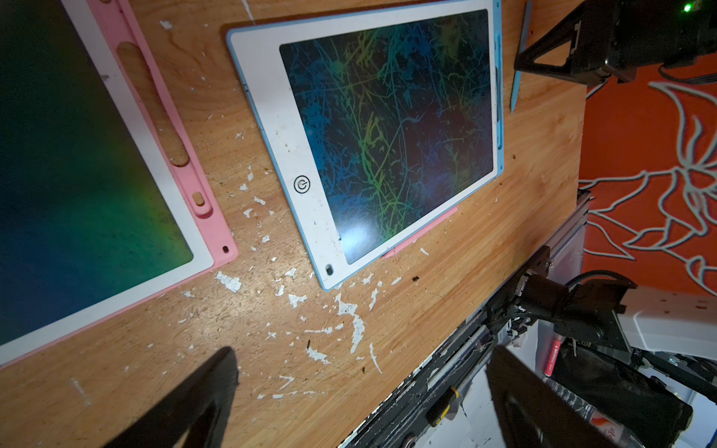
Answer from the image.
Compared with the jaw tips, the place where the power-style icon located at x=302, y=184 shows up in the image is higher.
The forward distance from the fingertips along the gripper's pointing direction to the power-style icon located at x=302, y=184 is 119 mm.
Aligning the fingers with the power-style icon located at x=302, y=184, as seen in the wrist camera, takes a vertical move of 23 mm up.
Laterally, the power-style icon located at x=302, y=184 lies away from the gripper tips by 45 mm left.
